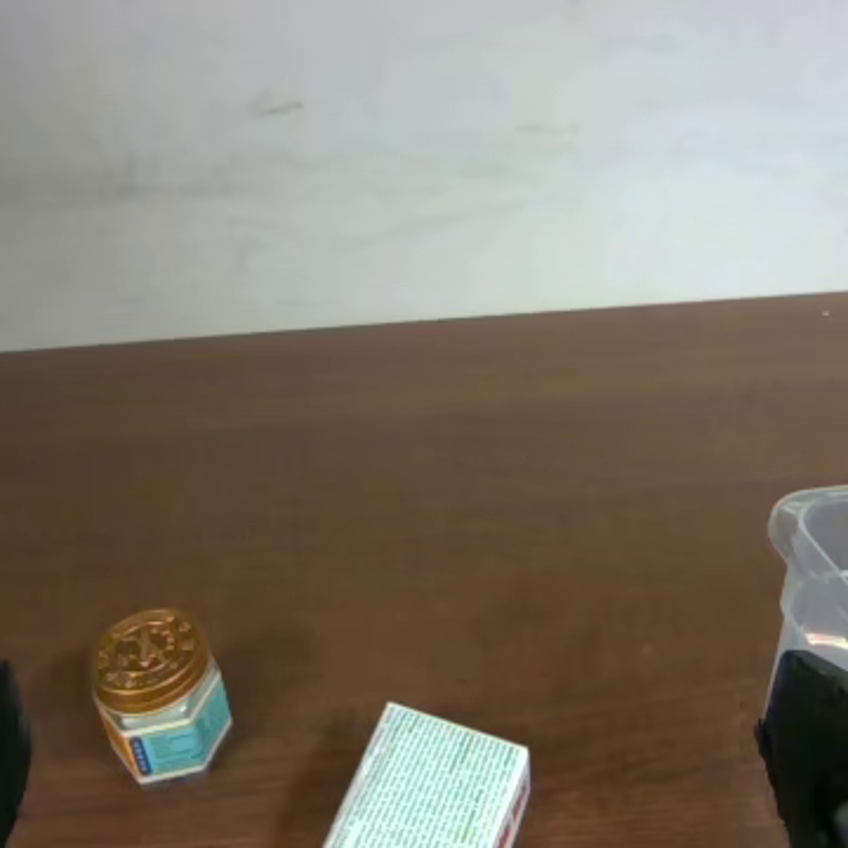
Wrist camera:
L/R offset to the box at column 439, row 787:
1.1cm to the right
the box at column 439, row 787 range from camera:
23.6cm
tool-frame up/down offset to the box at column 439, row 787:
13.2cm down
